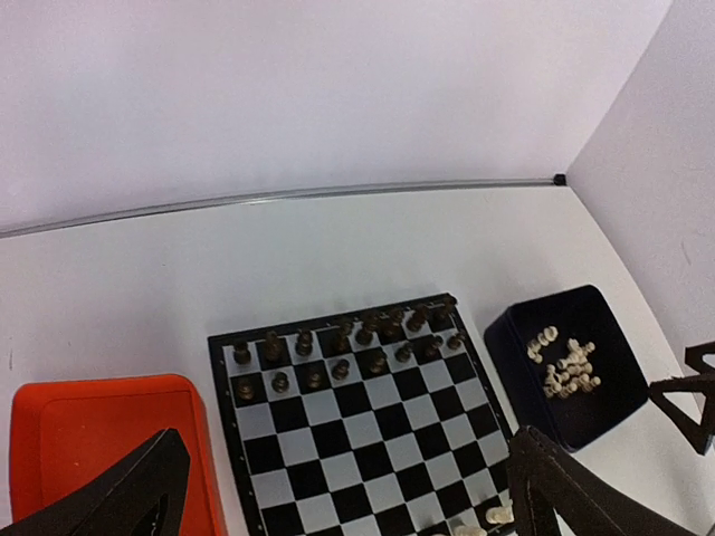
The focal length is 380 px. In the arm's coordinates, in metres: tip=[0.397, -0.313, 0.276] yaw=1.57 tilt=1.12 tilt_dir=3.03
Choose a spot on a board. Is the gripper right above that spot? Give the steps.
Board: at (393, 451)
Going straight down, the gripper lands at: (280, 496)
Offset right in the image ≈ 0.103 m
Offset up in the image ≈ 0.046 m
Image right, in the arm's axes = (cos(yaw), sin(yaw)) = (cos(1.57), sin(1.57)) = (0.001, 1.000)
Image up, in the arm's axes = (-sin(yaw), cos(yaw)) = (-1.000, 0.001)
Move = offset right · image right + offset up · image up = 0.103 · (0.001, 1.000) + 0.046 · (-1.000, 0.001) = (-0.046, 0.103) m
Goal = tip + move = (0.397, -0.313) + (-0.046, 0.103) = (0.351, -0.210) m
Length of the move = √((-0.046)² + 0.103²) = 0.113 m
Lined up (within 0.02 m)? 0.113 ≥ 0.02, so no
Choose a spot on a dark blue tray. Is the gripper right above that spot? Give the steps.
Dark blue tray: at (577, 419)
Going straight down, the gripper lands at: (280, 496)
Offset right in the image ≈ 0.354 m
Offset up in the image ≈ 0.070 m
Image right, in the arm's axes = (cos(yaw), sin(yaw)) = (cos(1.57), sin(1.57)) = (0.001, 1.000)
Image up, in the arm's axes = (-sin(yaw), cos(yaw)) = (-1.000, 0.001)
Move = offset right · image right + offset up · image up = 0.354 · (0.001, 1.000) + 0.070 · (-1.000, 0.001) = (-0.070, 0.354) m
Goal = tip + move = (0.397, -0.313) + (-0.070, 0.354) = (0.327, 0.041) m
Length of the move = √((-0.070)² + 0.354²) = 0.361 m
Lined up (within 0.02 m)? 0.361 ≥ 0.02, so no
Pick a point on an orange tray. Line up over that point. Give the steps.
Orange tray: at (73, 429)
Going straight down, the gripper lands at: (280, 496)
Offset right in the image ≈ -0.212 m
Offset up in the image ≈ 0.029 m
Image right, in the arm's axes = (cos(yaw), sin(yaw)) = (cos(1.57), sin(1.57)) = (0.001, 1.000)
Image up, in the arm's axes = (-sin(yaw), cos(yaw)) = (-1.000, 0.001)
Move = offset right · image right + offset up · image up = -0.212 · (0.001, 1.000) + 0.029 · (-1.000, 0.001) = (-0.029, -0.212) m
Goal = tip + move = (0.397, -0.313) + (-0.029, -0.212) = (0.368, -0.525) m
Length of the move = √((-0.029)² + (-0.212)²) = 0.214 m
Lined up before the move (within 0.02 m)? 0.214 ≥ 0.02, so no
